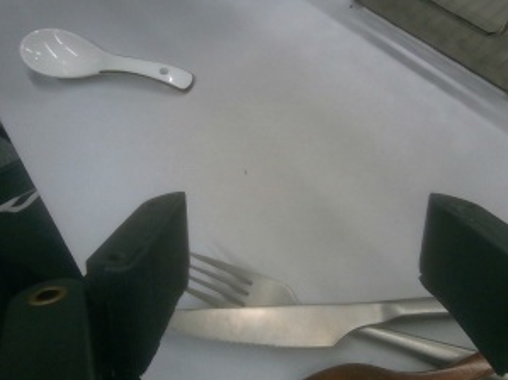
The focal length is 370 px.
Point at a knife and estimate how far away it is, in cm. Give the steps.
Position in the image: (303, 324)
Edge pixels: (308, 305), (310, 346)
Span in the image = sqrt((310 - 308)^2 + (346 - 305)^2) = 41 px
True span ≈ 1.8 cm
Depth = focal length * true span / span in the image = 370 * 1.8 / 41 = 16.2 cm
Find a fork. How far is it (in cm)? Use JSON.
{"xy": [240, 287], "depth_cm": 19.1}
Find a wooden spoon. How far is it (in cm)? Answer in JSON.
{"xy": [371, 374], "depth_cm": 15.8}
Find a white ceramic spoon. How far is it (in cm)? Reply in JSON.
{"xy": [60, 55], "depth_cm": 27.7}
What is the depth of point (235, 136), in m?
0.241
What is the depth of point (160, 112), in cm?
25.7
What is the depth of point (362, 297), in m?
0.188
